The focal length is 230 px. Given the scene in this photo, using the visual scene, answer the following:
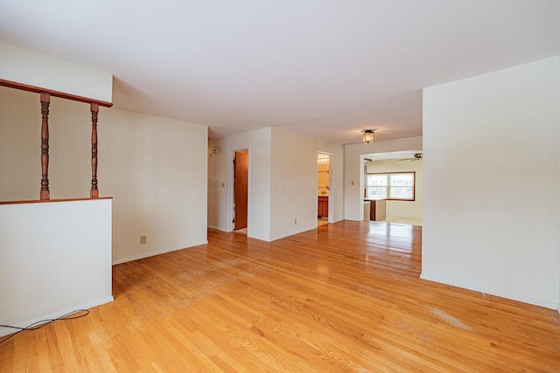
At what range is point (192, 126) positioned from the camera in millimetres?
4352

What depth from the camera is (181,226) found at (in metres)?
4.19

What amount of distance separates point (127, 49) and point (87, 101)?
79 centimetres

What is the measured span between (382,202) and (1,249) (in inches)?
368

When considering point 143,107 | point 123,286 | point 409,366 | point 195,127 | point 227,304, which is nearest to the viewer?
point 409,366

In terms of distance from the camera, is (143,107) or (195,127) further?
(195,127)

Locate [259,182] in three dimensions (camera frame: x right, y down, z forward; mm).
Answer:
(-442, -94, 4883)

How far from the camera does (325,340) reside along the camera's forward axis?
5.78 feet

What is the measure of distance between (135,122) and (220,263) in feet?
8.48

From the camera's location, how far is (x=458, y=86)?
2619mm

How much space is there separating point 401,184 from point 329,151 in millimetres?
4842

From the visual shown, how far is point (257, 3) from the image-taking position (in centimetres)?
148

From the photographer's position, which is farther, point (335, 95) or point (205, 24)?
point (335, 95)

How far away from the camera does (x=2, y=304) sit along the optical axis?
1831 millimetres

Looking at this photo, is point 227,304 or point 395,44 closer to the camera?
point 395,44

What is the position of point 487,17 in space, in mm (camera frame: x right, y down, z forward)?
(1451, -1185, 1588)

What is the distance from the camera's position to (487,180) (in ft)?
8.20

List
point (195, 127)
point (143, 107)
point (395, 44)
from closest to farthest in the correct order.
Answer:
point (395, 44)
point (143, 107)
point (195, 127)

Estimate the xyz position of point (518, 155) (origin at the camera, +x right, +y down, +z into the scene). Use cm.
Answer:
(246, -32, 234)

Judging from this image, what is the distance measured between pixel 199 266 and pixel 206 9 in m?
3.00

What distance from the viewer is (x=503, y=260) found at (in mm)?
2400

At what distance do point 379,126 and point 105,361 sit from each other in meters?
5.04

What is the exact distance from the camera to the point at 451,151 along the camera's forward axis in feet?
8.81
